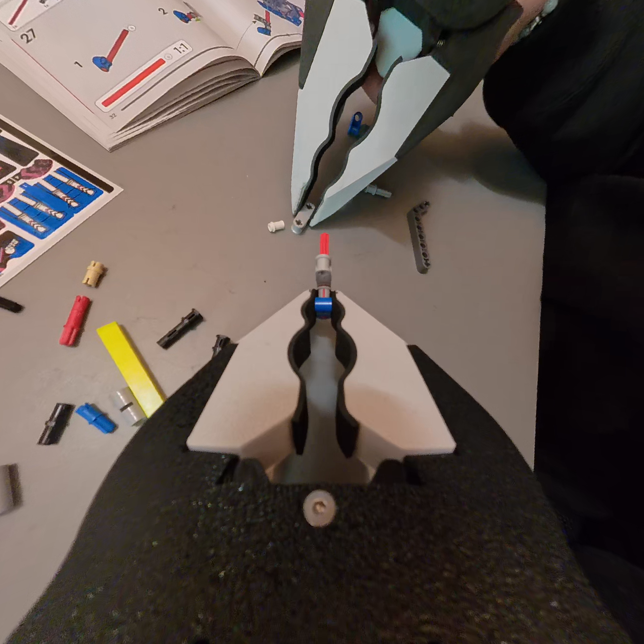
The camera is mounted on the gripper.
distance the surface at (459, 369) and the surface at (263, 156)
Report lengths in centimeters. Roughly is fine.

Around 20cm

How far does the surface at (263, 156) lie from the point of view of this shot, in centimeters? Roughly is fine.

Around 19cm

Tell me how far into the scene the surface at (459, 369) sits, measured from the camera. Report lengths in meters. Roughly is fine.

Around 0.19m

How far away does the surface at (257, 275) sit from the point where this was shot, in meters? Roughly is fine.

Around 0.16m

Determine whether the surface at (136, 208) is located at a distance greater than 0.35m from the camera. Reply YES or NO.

NO

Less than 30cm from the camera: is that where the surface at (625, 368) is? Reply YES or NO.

YES

